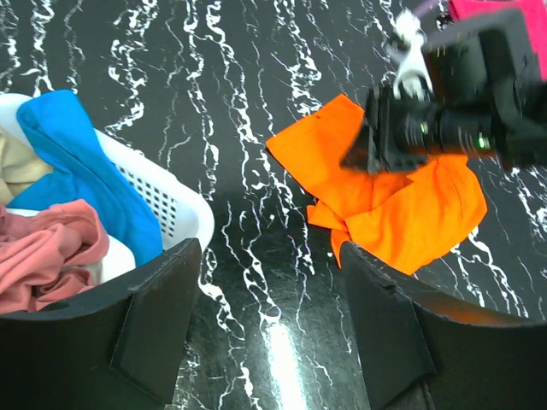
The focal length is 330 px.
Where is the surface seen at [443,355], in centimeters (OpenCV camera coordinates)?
(3.2, 2.8, 6.2)

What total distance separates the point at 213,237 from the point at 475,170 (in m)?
0.43

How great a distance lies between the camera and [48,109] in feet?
1.03

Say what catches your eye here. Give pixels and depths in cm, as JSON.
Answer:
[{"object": "white plastic basket", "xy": [175, 205], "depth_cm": 33.4}]

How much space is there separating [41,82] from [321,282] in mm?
469

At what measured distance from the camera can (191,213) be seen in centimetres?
32.5

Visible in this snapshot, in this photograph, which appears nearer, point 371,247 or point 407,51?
point 407,51

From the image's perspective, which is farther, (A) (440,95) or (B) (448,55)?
(A) (440,95)

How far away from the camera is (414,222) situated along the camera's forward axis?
16.17 inches

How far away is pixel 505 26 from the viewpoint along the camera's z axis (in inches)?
9.20

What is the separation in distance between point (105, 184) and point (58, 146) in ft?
0.18

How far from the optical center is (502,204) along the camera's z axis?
0.52 meters

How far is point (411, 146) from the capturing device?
1.149 ft

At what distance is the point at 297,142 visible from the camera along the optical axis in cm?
49.0

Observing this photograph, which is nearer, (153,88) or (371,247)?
(371,247)

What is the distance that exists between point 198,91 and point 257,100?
0.09m

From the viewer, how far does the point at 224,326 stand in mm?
381

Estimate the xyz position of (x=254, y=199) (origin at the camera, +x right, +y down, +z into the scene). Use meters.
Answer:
(-0.027, -0.012, 0.446)
